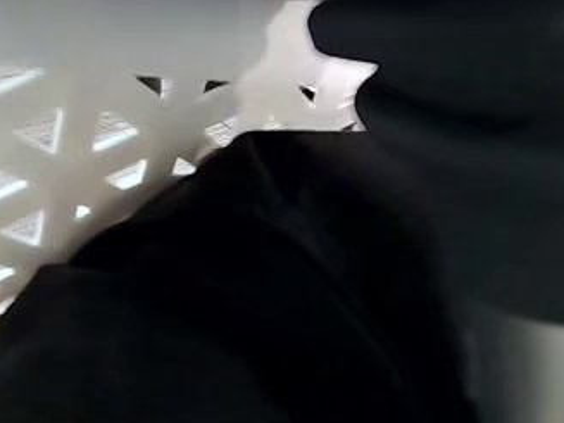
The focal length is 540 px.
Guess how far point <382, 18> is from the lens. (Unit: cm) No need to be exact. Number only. 6
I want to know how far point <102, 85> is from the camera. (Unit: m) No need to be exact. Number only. 0.09
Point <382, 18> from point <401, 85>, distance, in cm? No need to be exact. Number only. 1
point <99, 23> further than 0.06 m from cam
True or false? True
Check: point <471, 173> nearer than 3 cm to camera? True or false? False
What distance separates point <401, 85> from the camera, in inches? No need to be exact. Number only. 3
